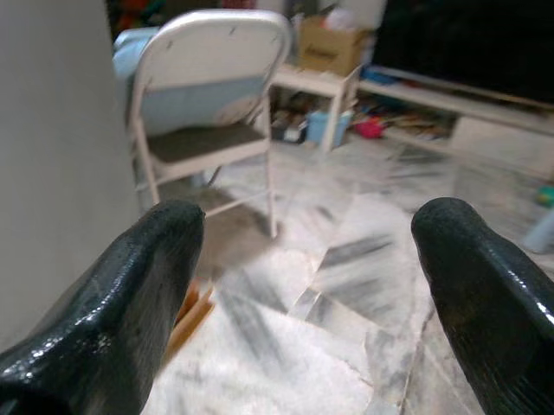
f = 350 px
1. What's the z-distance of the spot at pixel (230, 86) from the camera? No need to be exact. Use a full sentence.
Relative to the camera, the spot at pixel (230, 86) sits at a depth of 0.97m.
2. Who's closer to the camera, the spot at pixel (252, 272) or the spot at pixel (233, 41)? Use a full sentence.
Between the spot at pixel (233, 41) and the spot at pixel (252, 272), the nearer to the camera turns out to be the spot at pixel (233, 41).
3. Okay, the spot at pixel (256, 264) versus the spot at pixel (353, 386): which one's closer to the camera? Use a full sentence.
Of the spot at pixel (353, 386) and the spot at pixel (256, 264), the one nearer the lens is the spot at pixel (353, 386).
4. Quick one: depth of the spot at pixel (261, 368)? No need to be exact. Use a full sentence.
The distance from the camera to the spot at pixel (261, 368) comes out to 0.89m.
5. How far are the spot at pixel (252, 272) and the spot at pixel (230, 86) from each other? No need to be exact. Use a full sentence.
The Euclidean distance from the spot at pixel (252, 272) to the spot at pixel (230, 86) measures 0.58m.
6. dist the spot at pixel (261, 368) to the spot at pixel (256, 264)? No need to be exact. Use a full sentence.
The real-world distance between the spot at pixel (261, 368) and the spot at pixel (256, 264) is approximately 0.37m.
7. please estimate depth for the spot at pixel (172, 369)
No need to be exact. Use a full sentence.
The estimated depth of the spot at pixel (172, 369) from the camera is 0.86m.
